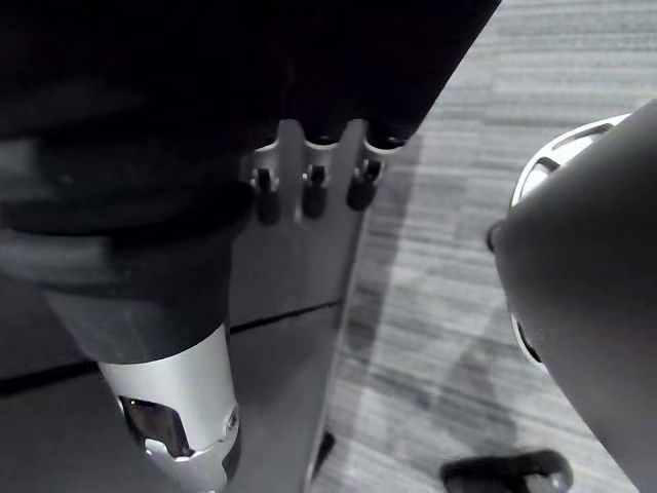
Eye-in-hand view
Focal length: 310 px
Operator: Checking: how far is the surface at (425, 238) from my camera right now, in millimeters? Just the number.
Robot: 597
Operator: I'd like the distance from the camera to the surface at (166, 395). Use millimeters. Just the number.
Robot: 65
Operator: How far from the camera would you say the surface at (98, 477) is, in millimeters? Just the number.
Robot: 128
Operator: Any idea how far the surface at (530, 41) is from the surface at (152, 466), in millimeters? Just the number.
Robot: 745
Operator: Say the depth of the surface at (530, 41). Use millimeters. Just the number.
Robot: 520
